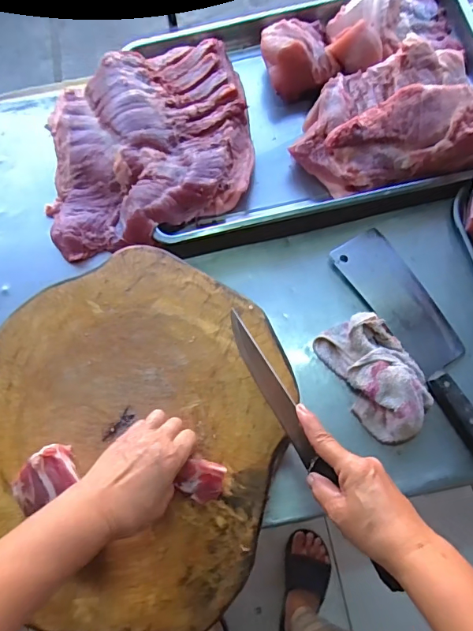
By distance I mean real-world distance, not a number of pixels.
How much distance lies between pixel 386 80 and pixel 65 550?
734 millimetres

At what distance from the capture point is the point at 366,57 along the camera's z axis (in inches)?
27.66

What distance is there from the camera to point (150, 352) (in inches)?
21.13

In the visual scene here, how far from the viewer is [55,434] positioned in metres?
0.510

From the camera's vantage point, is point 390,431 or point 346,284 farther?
point 346,284

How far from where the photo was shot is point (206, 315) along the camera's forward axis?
0.545 metres

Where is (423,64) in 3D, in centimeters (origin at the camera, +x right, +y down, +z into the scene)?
(27.6, -37.1, 65.2)

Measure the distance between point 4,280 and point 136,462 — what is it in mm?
427

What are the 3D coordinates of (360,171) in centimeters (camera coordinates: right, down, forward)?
(18.2, -21.1, 64.7)

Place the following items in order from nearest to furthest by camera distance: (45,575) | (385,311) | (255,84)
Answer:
1. (45,575)
2. (385,311)
3. (255,84)

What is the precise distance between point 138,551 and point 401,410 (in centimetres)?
34.8

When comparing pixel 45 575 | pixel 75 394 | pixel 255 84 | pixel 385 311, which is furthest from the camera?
pixel 255 84

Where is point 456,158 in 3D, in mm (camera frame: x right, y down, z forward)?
(314, -223, 629)

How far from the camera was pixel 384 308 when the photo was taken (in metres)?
0.624

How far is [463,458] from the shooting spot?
56.6 centimetres

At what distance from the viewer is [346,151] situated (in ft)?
2.133

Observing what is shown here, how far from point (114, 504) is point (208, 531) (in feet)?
0.439

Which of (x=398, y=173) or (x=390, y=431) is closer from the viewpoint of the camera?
(x=390, y=431)

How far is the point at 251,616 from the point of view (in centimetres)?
110.1

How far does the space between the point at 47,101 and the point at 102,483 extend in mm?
682

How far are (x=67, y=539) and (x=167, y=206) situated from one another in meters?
0.452

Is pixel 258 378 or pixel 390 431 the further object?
pixel 390 431

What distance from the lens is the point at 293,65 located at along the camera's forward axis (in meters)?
0.700
